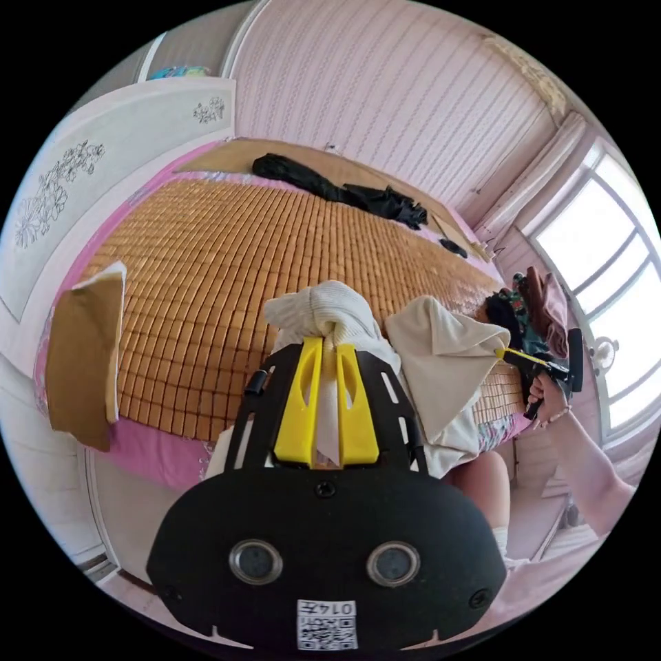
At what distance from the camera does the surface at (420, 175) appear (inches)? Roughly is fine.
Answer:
Roughly 59in.
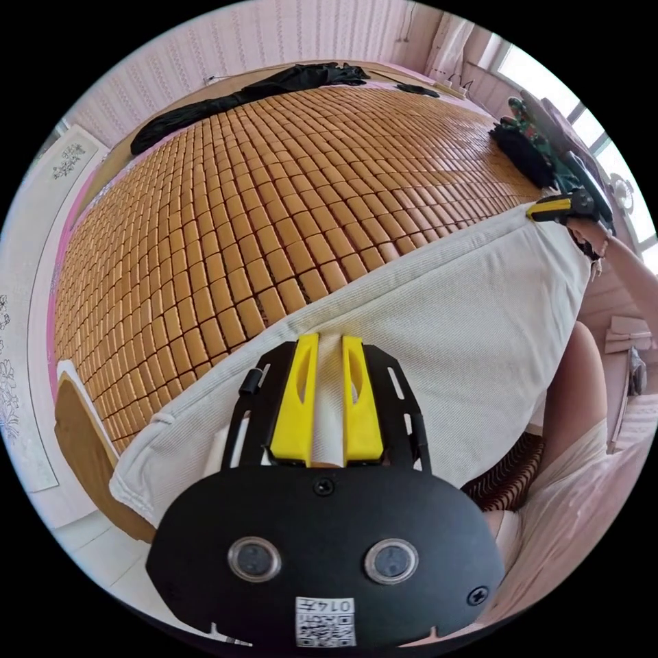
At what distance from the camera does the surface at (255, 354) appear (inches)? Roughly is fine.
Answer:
Roughly 7in.
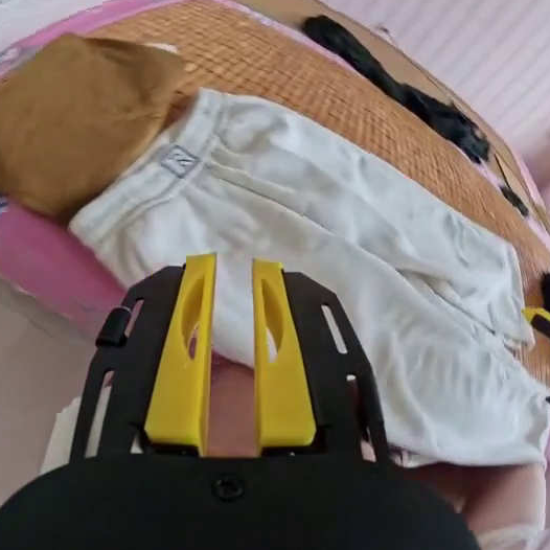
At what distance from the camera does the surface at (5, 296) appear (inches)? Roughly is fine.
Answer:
Roughly 25in.
